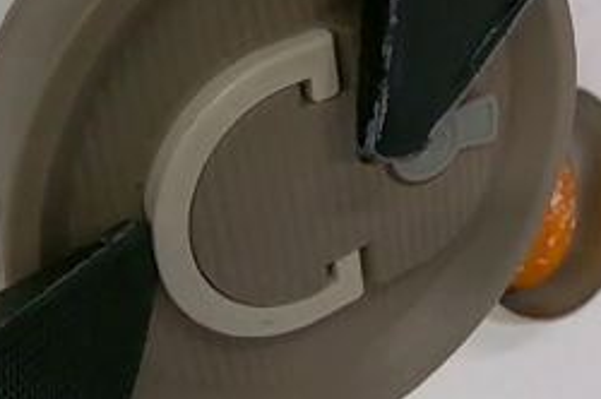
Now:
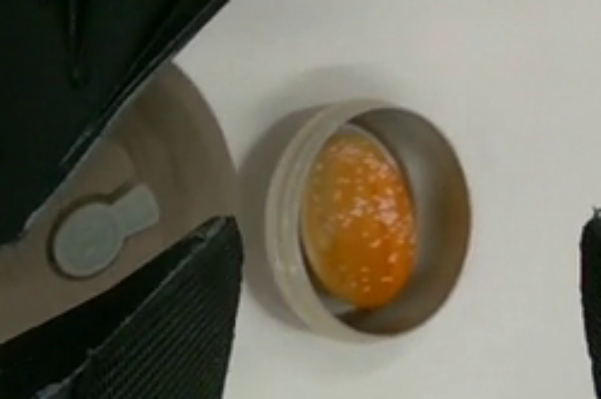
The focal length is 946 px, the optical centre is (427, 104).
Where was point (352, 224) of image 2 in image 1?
hidden
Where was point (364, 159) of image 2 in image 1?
hidden
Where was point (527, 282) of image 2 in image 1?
out of view
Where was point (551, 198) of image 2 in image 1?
out of view
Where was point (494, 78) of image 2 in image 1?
out of view
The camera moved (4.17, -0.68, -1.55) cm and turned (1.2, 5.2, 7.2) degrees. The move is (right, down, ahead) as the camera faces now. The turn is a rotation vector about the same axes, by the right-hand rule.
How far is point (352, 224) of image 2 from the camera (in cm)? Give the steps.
Same point in image 1: hidden, so can't triangulate
Depth ≈ 43.8 cm
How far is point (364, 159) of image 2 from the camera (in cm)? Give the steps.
Same point in image 1: hidden, so can't triangulate
Depth ≈ 44.7 cm
